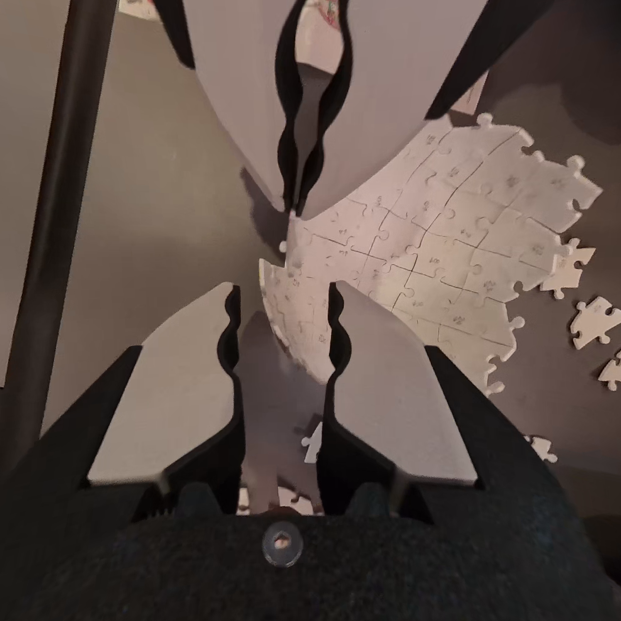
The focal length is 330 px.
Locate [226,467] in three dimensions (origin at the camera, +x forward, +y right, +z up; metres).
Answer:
(0.071, -0.019, -0.034)

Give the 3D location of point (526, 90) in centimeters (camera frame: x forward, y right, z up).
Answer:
(21.4, 13.0, 13.4)

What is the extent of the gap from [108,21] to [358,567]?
0.26 m

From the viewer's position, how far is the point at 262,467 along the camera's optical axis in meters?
0.22

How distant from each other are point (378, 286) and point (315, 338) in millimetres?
65

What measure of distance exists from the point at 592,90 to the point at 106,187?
0.984ft

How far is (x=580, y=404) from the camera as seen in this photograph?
246 mm

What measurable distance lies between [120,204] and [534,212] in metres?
0.21

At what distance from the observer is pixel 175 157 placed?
188 mm

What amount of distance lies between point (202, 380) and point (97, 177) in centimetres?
16.8

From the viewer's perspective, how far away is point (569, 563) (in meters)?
0.05

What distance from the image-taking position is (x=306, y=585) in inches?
1.77

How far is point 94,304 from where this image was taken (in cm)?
19.0

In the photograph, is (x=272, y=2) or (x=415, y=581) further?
(x=272, y=2)

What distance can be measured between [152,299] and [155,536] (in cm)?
16.9

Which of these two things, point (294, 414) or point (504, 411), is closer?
point (294, 414)

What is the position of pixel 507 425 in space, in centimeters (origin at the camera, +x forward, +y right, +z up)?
(7.4, 4.1, -2.4)

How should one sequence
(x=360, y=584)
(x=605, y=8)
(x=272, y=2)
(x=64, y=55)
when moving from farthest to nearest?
(x=605, y=8) → (x=64, y=55) → (x=272, y=2) → (x=360, y=584)

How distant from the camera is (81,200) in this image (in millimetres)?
182

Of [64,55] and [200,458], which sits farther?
[64,55]

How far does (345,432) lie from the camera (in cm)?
7.0

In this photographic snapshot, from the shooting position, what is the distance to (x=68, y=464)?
0.197ft

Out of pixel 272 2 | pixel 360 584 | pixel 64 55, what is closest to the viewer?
pixel 360 584
